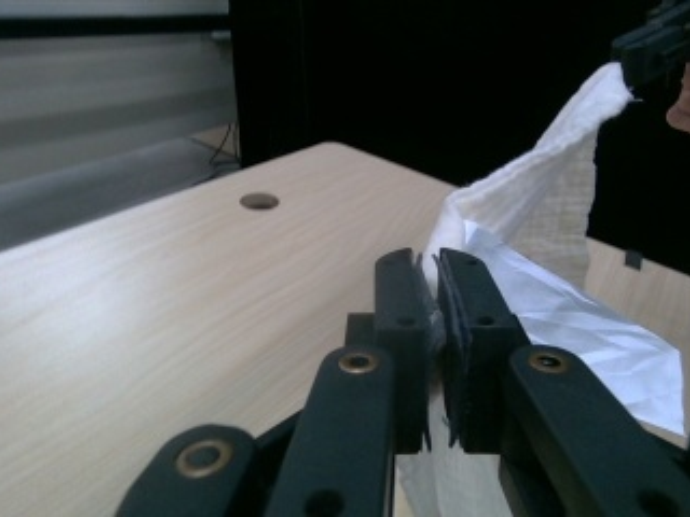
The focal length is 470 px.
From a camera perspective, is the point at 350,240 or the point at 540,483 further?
the point at 350,240

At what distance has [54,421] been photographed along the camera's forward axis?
0.33 meters

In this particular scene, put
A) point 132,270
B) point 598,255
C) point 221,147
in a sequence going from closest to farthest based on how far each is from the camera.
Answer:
1. point 132,270
2. point 598,255
3. point 221,147

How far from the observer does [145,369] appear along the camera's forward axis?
1.221 ft

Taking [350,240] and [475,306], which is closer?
[475,306]

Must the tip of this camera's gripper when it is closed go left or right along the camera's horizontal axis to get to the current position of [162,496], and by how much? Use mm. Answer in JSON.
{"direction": "left", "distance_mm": 38}

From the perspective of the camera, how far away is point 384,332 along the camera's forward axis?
78 mm

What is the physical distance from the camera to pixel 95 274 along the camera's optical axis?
463mm

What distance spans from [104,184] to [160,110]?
1.279ft

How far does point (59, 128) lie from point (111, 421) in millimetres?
1474

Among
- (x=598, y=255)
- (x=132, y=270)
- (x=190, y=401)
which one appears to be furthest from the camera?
(x=598, y=255)

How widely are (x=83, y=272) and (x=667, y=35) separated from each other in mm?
499

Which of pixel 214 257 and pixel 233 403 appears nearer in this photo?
pixel 233 403

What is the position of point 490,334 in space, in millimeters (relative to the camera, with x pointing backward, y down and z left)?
(-74, 12, -24)

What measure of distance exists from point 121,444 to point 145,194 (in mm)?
1781

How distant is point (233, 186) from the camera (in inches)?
25.19

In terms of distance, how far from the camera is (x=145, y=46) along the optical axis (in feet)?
5.27

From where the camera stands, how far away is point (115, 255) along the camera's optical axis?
1.611ft

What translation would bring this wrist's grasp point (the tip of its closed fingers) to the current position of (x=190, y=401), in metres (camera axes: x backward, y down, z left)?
(-0.238, 0.097, 0.130)

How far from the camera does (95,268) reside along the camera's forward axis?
47.1cm

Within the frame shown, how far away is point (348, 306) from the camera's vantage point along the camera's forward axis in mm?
452

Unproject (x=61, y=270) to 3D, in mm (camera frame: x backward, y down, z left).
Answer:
(-463, 11, 267)

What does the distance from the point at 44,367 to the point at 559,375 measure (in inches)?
15.78

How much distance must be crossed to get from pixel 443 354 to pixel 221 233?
0.48 meters

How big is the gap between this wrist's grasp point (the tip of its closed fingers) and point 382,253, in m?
0.42

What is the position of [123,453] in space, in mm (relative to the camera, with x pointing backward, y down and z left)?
(-313, 126, 142)

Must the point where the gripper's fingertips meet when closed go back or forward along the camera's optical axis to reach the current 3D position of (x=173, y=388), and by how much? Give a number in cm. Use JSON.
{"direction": "forward", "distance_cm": 24.6}
